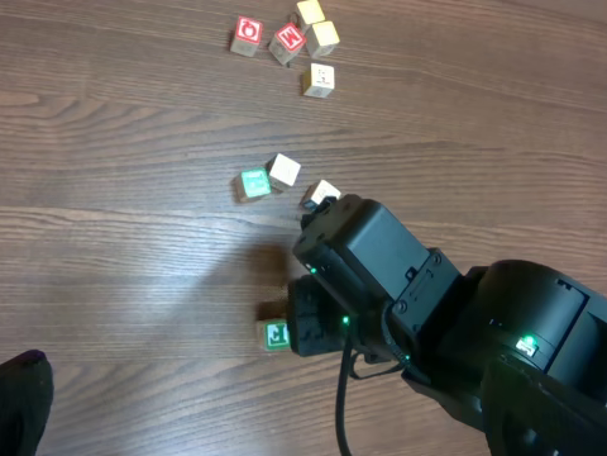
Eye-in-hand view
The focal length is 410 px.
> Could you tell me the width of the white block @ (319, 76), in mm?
Approx. 39 mm
